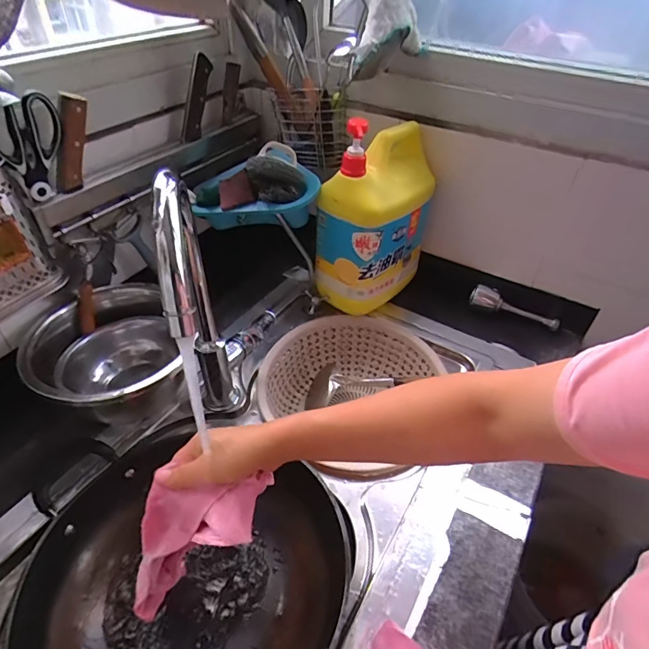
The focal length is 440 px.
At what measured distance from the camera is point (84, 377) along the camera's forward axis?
0.615m

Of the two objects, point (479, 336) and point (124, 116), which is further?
point (479, 336)

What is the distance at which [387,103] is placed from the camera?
30.84 inches

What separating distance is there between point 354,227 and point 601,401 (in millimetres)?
464

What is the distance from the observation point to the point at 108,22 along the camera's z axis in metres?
0.745

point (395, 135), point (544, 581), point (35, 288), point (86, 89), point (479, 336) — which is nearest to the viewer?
point (35, 288)

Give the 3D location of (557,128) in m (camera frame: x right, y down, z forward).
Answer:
(0.340, -0.286, 0.643)

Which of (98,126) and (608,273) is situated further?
(608,273)

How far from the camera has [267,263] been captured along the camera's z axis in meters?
1.000

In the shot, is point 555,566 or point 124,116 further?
point 555,566

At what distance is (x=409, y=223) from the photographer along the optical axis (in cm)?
72.7

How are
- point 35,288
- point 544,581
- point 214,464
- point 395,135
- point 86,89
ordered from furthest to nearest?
1. point 544,581
2. point 395,135
3. point 86,89
4. point 35,288
5. point 214,464

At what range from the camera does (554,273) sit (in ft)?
2.439

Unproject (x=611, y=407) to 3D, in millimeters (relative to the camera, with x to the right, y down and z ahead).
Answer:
(170, 49, 261)

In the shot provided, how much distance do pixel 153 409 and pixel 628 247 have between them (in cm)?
75.6

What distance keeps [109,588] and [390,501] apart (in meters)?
0.349

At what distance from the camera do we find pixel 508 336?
31.95 inches

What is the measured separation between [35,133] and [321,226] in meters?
0.396

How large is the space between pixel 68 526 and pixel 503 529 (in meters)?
0.521

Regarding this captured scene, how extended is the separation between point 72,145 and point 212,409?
0.394 meters

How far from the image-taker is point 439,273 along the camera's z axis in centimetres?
84.5

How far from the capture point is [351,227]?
0.671 m

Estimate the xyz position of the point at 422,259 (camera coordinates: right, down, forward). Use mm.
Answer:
(189, -125, 848)
